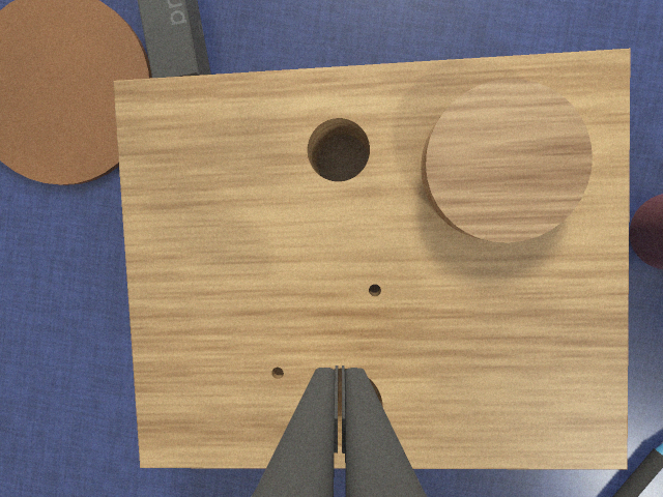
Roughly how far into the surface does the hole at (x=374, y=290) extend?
0.8cm

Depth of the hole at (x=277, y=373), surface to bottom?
0.3cm

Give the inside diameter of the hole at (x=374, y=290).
0.4cm

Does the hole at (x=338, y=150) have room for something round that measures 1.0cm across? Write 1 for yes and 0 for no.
1

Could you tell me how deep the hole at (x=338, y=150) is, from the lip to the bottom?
3.1cm

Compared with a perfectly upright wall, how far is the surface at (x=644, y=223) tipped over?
0 degrees

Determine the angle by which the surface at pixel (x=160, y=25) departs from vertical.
90 degrees

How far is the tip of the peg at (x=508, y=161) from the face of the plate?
1.2cm

